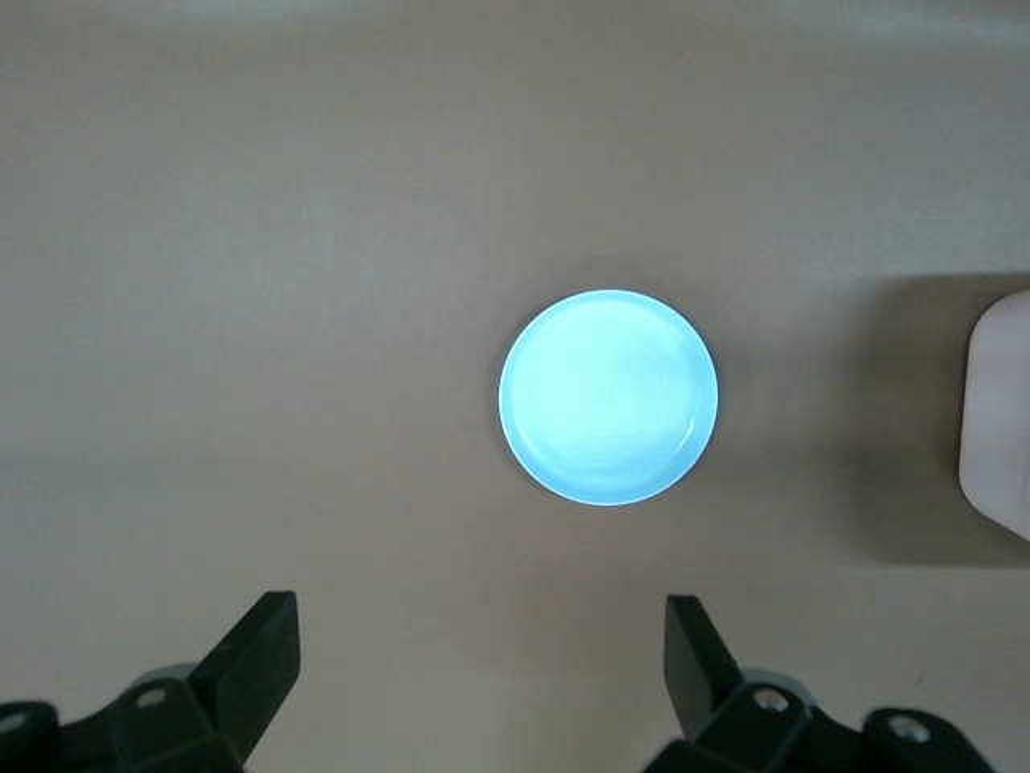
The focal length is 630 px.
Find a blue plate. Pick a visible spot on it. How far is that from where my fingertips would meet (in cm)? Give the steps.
Where the fingertips would meet: at (480, 629), depth ~ 16.4 cm
Blue plate: at (609, 398), depth ~ 54.0 cm
Forward = object depth - fingertip depth = 54.0 - 16.4 = 37.6 cm
Right of the fingertips ~ 8.7 cm
Down from the fingertips ~ -5.8 cm
Straight-line distance = sqrt(forward**2 + right**2 + down**2) = sqrt(37.6**2 + 8.7**2 + (-5.8)**2) = 39.0 cm
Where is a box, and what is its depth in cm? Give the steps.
Pixel: (998, 421)
Edge pixels: (993, 305), (993, 520)
Apparent size = 520 - 305 = 215 px
Actual size ~ 17.4 cm
Depth = focal length * actual size / apparent size = 630 * 17.4 / 215 = 51.0 cm
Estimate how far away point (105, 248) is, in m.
0.549
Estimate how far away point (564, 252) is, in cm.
53.1
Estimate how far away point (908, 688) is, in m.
0.570
